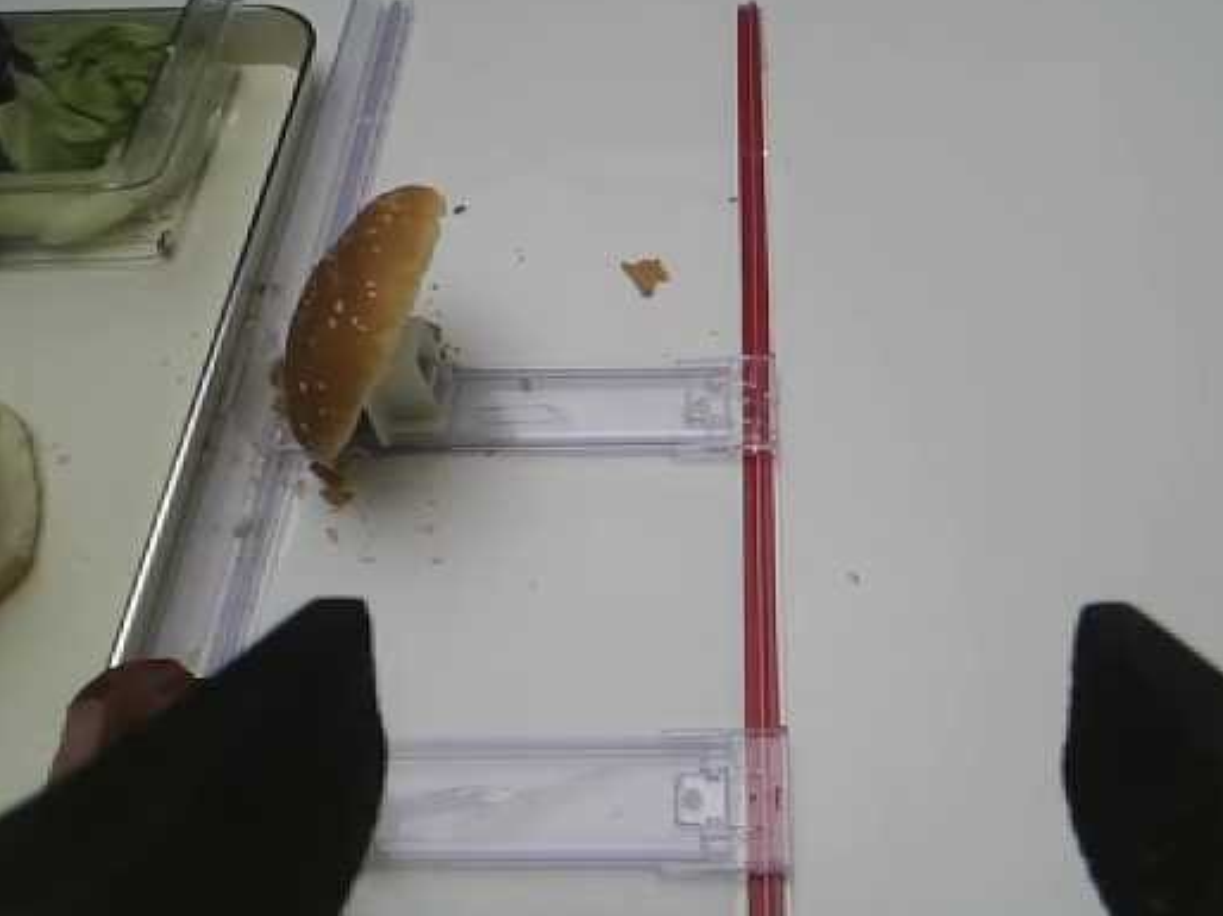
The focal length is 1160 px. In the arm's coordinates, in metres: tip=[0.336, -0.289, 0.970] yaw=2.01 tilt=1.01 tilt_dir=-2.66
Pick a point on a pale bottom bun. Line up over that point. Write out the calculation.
Pale bottom bun: at (1, 510)
Going straight down, the gripper lands: below the picture
Gap right in the picture ≈ -0.242 m
Gap up in the picture ≈ 0.140 m
Picture right, in the arm's axes = (cos(yaw), sin(yaw)) = (cos(2.01), sin(2.01)) = (-0.425, 0.905)
Picture up, in the arm's axes = (-sin(yaw), cos(yaw)) = (-0.905, -0.425)
Move = gap right · picture right + gap up · picture up = -0.242 · (-0.425, 0.905) + 0.140 · (-0.905, -0.425) = (-0.024, -0.279) m
Goal = tip + move = (0.336, -0.289) + (-0.024, -0.279) = (0.312, -0.568) m
Distance to move = √((-0.024)² + (-0.279)²) = 0.280 m
Lined up before the move (within 0.02 m)? 0.280 ≥ 0.02, so no
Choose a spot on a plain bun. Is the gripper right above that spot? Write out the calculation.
Plain bun: at (367, 279)
Going straight down, the gripper lands: below the picture
Gap right in the picture ≈ -0.113 m
Gap up in the picture ≈ 0.177 m
Picture right, in the arm's axes = (cos(yaw), sin(yaw)) = (cos(2.01), sin(2.01)) = (-0.425, 0.905)
Picture up, in the arm's axes = (-sin(yaw), cos(yaw)) = (-0.905, -0.425)
Move = gap right · picture right + gap up · picture up = -0.113 · (-0.425, 0.905) + 0.177 · (-0.905, -0.425) = (-0.112, -0.177) m
Goal = tip + move = (0.336, -0.289) + (-0.112, -0.177) = (0.224, -0.466) m
Distance to move = √((-0.112)² + (-0.177)²) = 0.209 m
Lined up (within 0.02 m)? 0.209 ≥ 0.02, so no
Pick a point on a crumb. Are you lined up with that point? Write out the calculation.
Crumb: at (648, 272)
Going straight down, the gripper lands: below the picture
Gap right in the picture ≈ -0.043 m
Gap up in the picture ≈ 0.251 m
Picture right, in the arm's axes = (cos(yaw), sin(yaw)) = (cos(2.01), sin(2.01)) = (-0.425, 0.905)
Picture up, in the arm's axes = (-sin(yaw), cos(yaw)) = (-0.905, -0.425)
Move = gap right · picture right + gap up · picture up = -0.043 · (-0.425, 0.905) + 0.251 · (-0.905, -0.425) = (-0.209, -0.146) m
Goal = tip + move = (0.336, -0.289) + (-0.209, -0.146) = (0.127, -0.435) m
Distance to move = √((-0.209)² + (-0.146)²) = 0.255 m
Lined up (within 0.02 m)? 0.255 ≥ 0.02, so no
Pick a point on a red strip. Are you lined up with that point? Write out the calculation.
Red strip: at (762, 664)
Going straight down, the gripper lands: below the picture
Gap right in the picture ≈ -0.002 m
Gap up in the picture ≈ 0.092 m
Picture right, in the arm's axes = (cos(yaw), sin(yaw)) = (cos(2.01), sin(2.01)) = (-0.425, 0.905)
Picture up, in the arm's axes = (-sin(yaw), cos(yaw)) = (-0.905, -0.425)
Move = gap right · picture right + gap up · picture up = -0.002 · (-0.425, 0.905) + 0.092 · (-0.905, -0.425) = (-0.082, -0.041) m
Goal = tip + move = (0.336, -0.289) + (-0.082, -0.041) = (0.254, -0.330) m
Distance to move = √((-0.082)² + (-0.041)²) = 0.092 m
Lined up (within 0.02 m)? 0.092 ≥ 0.02, so no
